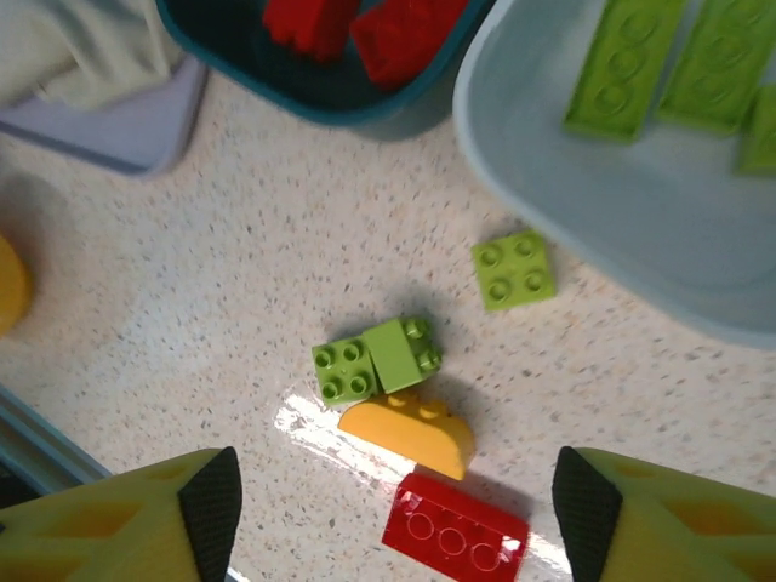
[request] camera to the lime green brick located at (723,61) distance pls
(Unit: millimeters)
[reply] 190 mm
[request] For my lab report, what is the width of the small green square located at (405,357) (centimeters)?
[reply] 3.1 cm
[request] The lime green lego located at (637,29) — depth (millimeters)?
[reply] 203 mm
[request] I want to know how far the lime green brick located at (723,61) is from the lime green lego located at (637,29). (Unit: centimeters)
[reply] 3.7 cm
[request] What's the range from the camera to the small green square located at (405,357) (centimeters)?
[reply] 21.8 cm
